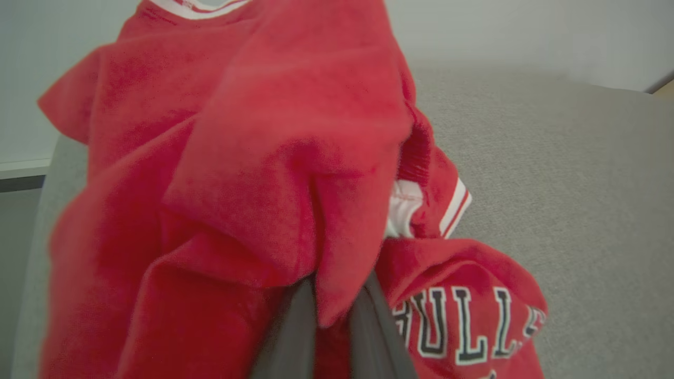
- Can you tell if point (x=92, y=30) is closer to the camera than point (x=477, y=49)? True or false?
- true
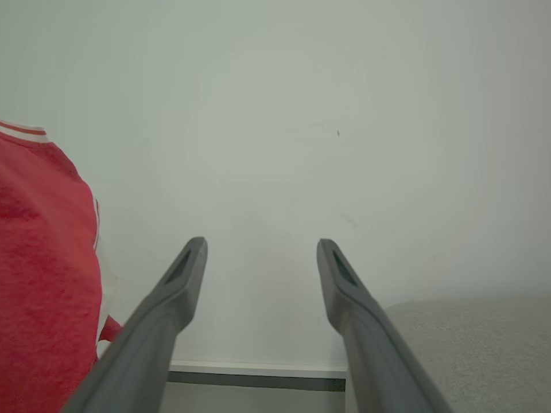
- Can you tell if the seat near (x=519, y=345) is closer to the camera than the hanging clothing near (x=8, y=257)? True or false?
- false
